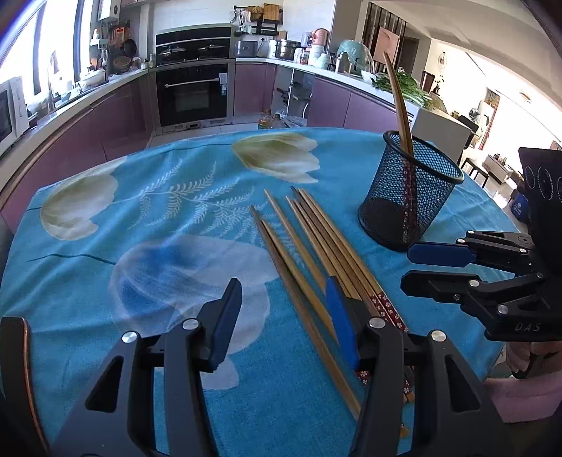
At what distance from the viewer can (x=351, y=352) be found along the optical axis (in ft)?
0.207

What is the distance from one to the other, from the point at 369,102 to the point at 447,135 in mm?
408

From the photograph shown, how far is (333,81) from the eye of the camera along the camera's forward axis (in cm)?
100.5

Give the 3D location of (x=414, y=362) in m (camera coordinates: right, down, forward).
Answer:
(0.048, 0.049, 0.056)

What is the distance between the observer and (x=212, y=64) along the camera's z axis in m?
1.620

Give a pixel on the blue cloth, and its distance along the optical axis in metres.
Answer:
[169, 225], 0.185 metres

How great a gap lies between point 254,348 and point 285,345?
2.1cm

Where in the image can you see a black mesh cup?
(409, 192)

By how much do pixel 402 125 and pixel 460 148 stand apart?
1.138 metres

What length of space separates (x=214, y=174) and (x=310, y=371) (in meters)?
0.226

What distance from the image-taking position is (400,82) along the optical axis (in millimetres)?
685

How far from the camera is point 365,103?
837 millimetres

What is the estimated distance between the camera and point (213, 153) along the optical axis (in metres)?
0.265

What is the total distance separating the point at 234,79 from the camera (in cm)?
182.7

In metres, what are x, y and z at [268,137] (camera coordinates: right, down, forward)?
(-0.022, -0.134, 0.306)

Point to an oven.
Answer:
(193,91)

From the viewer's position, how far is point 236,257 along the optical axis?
17.4 cm

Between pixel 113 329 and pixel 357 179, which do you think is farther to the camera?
pixel 357 179

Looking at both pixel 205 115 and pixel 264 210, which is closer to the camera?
pixel 264 210

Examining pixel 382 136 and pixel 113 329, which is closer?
pixel 113 329
